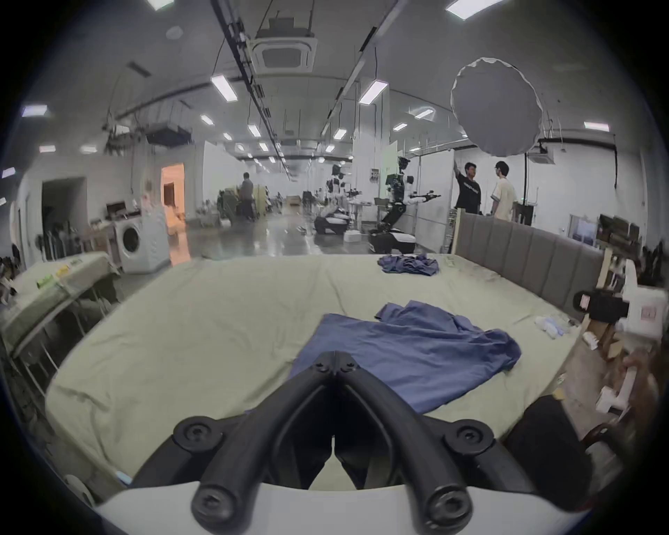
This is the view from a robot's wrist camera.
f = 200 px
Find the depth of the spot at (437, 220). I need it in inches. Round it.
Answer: That's 118 in.
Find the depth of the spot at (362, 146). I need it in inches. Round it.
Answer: That's 223 in.
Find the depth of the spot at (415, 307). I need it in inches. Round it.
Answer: That's 23 in.
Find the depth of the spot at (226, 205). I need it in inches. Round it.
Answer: That's 227 in.
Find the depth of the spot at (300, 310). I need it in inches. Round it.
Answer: That's 23 in.
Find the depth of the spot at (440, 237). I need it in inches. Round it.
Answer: That's 116 in.
